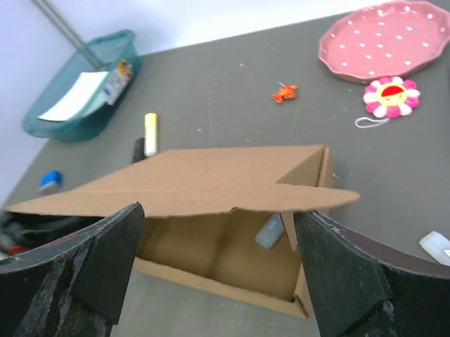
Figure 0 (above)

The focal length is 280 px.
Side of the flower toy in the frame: right.
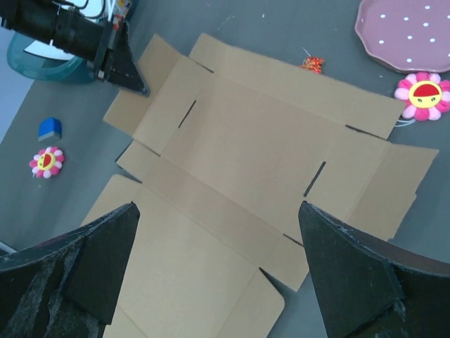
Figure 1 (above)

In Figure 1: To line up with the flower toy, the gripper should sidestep right.
